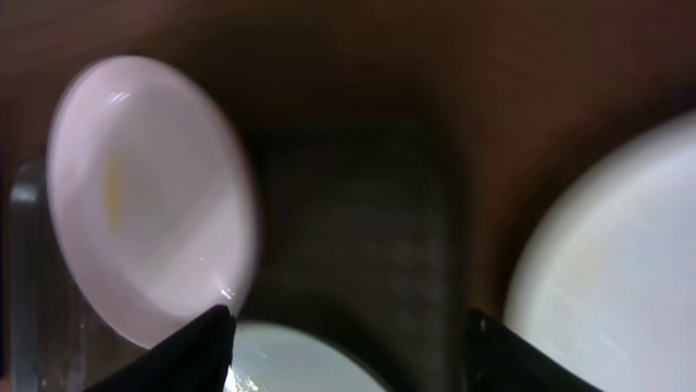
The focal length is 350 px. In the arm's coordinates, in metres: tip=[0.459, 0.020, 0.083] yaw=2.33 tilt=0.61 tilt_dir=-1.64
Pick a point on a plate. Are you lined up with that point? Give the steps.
Plate: pixel (153, 206)
Where the gripper would land, going straight down: (422, 266)
Error right in the picture ≈ -0.195 m
Error up in the picture ≈ 0.027 m
Picture right, in the arm's axes = (cos(yaw), sin(yaw)) = (cos(2.33), sin(2.33)) = (-0.688, 0.725)
Picture up, in the arm's axes = (-sin(yaw), cos(yaw)) = (-0.725, -0.688)
Move = error right × picture right + error up × picture up = -0.195 × (-0.688, 0.725) + 0.027 × (-0.725, -0.688) = (0.115, -0.160) m
Target = tip + move = (0.459, 0.020) + (0.115, -0.160) = (0.574, -0.140) m
Length of the move = √(0.115² + (-0.160)²) = 0.197 m
Lined up (within 0.02 m)? 0.197 ≥ 0.02, so no
